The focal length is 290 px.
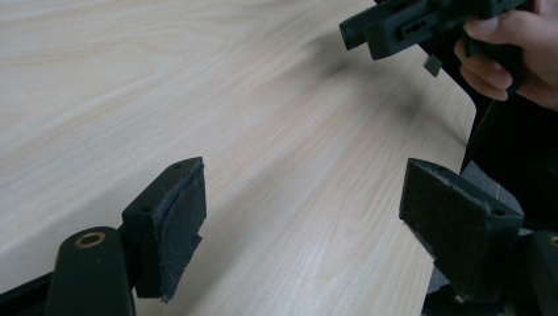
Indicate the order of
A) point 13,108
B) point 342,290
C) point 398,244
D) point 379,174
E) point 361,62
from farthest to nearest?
point 361,62, point 379,174, point 398,244, point 342,290, point 13,108

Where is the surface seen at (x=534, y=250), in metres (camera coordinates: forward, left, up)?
(0.060, -0.054, -0.020)

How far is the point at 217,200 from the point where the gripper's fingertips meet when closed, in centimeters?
6.4

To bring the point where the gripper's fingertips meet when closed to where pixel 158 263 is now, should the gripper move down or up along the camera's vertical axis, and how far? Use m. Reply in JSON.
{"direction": "down", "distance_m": 0.018}

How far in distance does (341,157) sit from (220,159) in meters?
0.095

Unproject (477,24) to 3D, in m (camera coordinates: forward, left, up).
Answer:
(0.179, -0.125, 0.084)

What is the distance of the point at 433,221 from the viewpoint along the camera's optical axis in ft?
0.274

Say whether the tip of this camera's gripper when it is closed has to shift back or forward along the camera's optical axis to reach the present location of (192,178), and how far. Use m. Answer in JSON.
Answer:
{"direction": "back", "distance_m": 0.025}

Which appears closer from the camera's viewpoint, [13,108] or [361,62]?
[13,108]

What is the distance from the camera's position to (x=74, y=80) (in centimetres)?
15.2

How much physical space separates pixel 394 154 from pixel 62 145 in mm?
233

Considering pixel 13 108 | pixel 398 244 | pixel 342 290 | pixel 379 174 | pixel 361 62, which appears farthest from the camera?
pixel 361 62

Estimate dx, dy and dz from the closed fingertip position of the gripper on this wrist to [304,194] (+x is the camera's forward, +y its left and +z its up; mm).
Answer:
(73, -7, -16)

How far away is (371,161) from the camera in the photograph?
23.1cm

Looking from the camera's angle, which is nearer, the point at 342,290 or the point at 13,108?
the point at 13,108

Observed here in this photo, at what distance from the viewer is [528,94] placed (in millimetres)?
230

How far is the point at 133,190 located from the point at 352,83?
8.28 inches

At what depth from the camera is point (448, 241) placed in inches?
3.08

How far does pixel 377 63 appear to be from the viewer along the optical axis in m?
0.311

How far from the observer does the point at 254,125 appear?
19.4 centimetres

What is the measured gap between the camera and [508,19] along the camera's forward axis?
0.179 m

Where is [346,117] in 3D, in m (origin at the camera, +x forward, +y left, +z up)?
(0.243, -0.057, 0.034)

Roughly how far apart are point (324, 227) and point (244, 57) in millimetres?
139

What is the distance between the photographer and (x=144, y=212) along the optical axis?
66mm

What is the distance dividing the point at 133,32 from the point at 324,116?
0.147 m

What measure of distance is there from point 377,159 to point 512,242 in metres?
0.172
